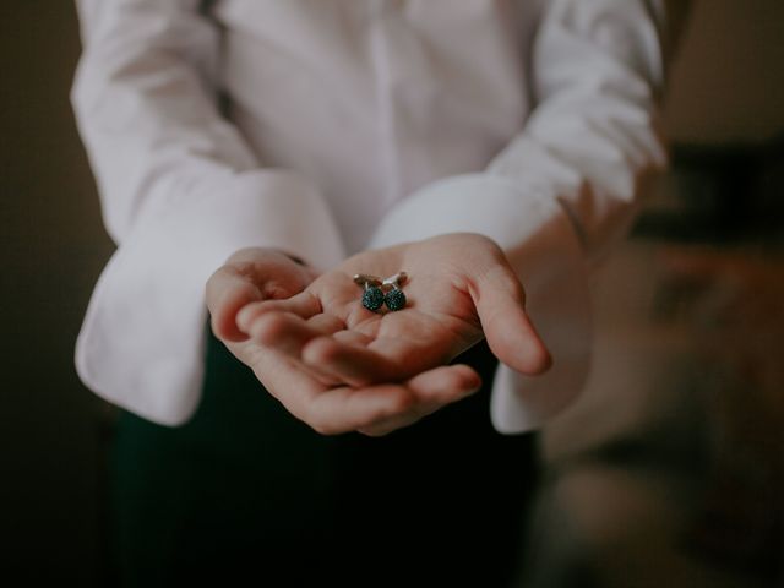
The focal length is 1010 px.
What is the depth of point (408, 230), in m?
0.573
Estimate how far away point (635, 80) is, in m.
0.632
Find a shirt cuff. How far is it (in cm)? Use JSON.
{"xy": [174, 281], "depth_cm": 52.1}
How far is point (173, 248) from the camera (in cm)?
52.1
